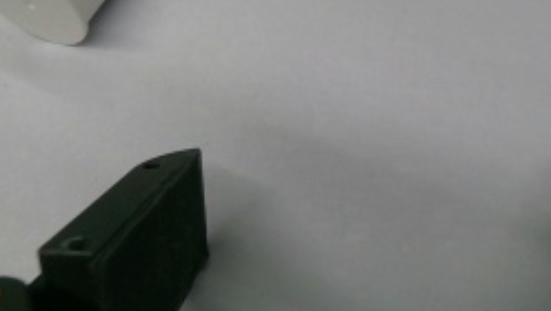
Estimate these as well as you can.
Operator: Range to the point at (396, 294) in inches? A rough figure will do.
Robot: 4
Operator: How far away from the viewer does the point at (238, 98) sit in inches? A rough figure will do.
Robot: 5
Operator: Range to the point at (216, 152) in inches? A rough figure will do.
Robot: 5
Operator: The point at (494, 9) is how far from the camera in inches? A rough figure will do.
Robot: 5
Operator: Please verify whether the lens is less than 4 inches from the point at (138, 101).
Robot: No.
